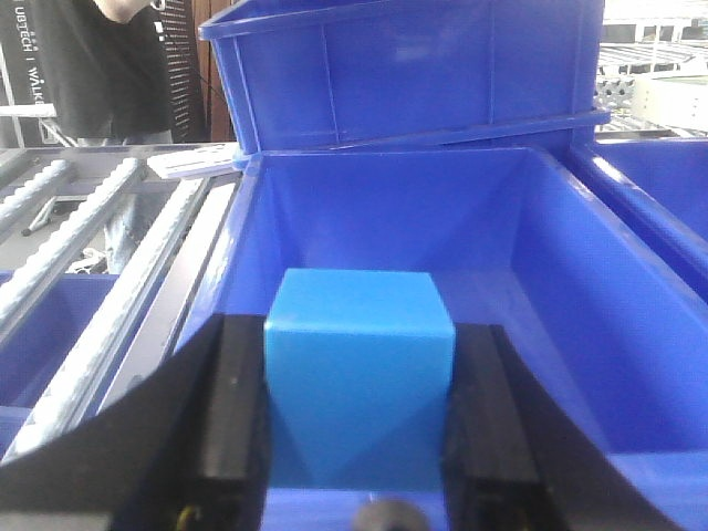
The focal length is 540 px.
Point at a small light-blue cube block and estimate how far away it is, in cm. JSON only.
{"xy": [360, 366], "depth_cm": 9.9}
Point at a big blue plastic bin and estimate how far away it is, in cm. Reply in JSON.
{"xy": [553, 288], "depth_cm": 58.7}
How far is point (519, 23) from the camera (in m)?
0.611
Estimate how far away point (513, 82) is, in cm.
64.4
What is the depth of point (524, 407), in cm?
8.7
